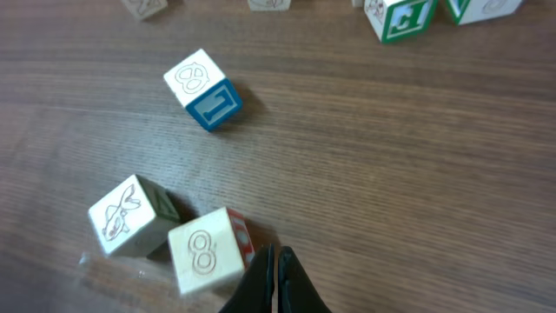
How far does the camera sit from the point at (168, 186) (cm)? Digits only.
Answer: 17.4
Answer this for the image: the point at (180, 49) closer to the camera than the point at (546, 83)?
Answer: no
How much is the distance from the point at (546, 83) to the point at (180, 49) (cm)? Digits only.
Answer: 23.2
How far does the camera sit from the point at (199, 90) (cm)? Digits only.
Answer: 15.6
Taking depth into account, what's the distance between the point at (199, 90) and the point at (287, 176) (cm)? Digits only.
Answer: 6.9
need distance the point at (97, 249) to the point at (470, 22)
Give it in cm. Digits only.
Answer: 26.5
